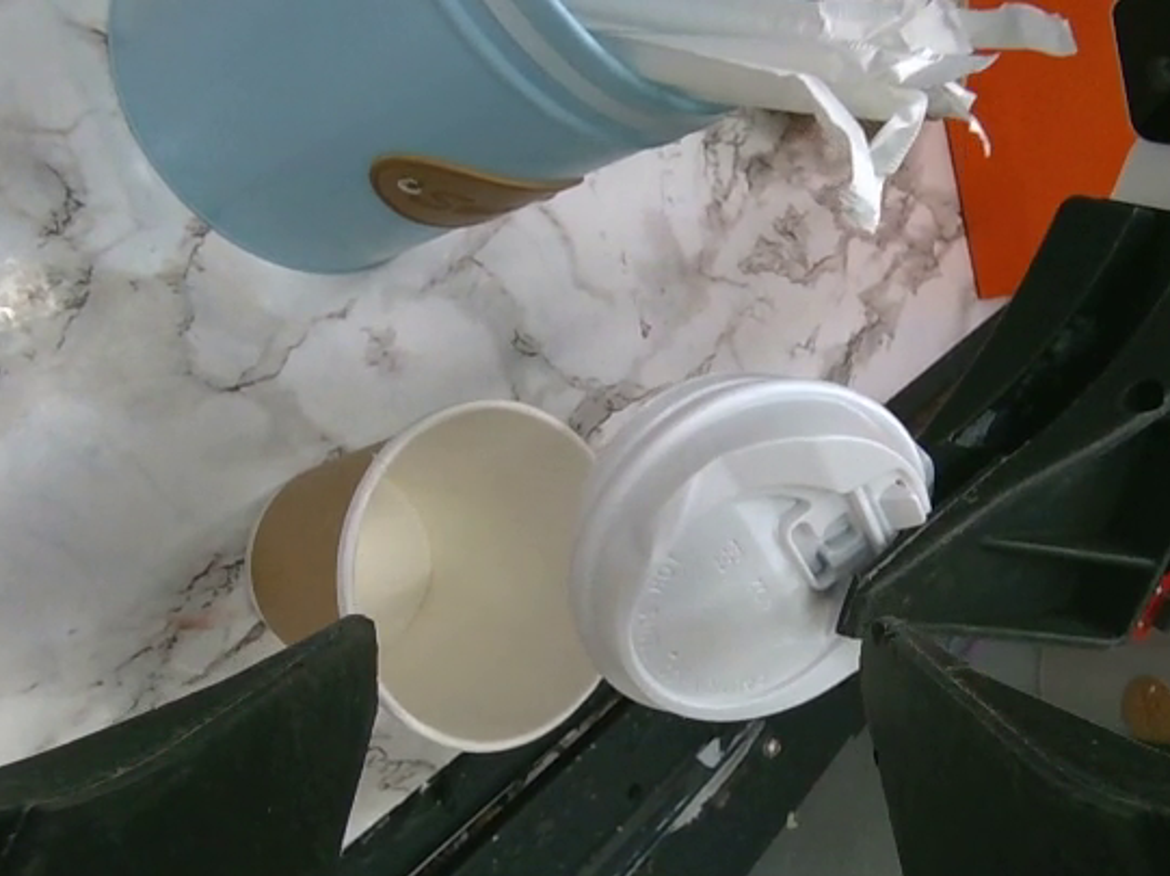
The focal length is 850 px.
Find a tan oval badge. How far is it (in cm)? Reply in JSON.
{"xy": [435, 193], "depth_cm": 20.4}
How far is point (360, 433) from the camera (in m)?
0.282
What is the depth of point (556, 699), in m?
0.228
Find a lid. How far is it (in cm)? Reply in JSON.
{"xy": [747, 492], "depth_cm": 17.0}
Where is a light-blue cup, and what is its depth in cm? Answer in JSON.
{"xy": [334, 130], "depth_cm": 19.3}
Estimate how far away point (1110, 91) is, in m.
0.522
